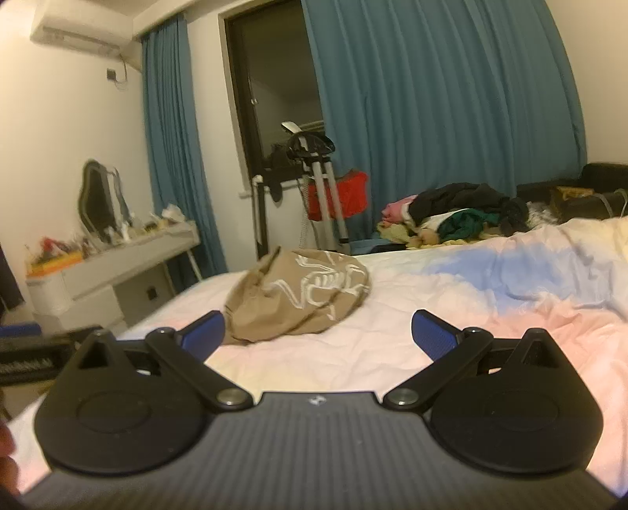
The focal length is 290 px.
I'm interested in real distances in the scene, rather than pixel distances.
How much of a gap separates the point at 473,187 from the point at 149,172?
2.414m

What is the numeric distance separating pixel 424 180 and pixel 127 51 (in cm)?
268.3

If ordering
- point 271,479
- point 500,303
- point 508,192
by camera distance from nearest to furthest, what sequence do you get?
point 271,479
point 500,303
point 508,192

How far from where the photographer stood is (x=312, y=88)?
1.862m

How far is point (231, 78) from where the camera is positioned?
1.939 m

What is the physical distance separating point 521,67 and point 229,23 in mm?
2279

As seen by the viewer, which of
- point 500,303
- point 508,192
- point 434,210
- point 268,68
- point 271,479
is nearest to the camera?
point 271,479

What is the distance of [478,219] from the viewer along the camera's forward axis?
1164 mm

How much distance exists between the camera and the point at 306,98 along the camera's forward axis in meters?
1.897

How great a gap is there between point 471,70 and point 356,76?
2.399 feet

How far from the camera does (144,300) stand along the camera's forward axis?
1903 mm

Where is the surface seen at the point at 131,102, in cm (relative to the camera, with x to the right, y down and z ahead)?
(-161.4, -124.4, 189.1)

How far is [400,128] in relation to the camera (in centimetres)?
156.0

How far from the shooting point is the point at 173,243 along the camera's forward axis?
5.717 feet

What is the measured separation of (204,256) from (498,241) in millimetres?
2095

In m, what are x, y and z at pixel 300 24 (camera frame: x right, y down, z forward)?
(-0.141, -1.701, 1.739)

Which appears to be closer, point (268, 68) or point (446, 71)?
point (446, 71)

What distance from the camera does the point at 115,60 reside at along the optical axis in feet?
5.269

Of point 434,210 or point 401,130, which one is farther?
point 401,130

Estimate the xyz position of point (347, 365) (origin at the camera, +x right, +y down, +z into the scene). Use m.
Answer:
(0.035, 0.148, 0.341)

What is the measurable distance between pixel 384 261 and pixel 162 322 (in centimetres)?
51.3

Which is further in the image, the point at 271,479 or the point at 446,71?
the point at 446,71

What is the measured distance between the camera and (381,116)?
5.082 ft
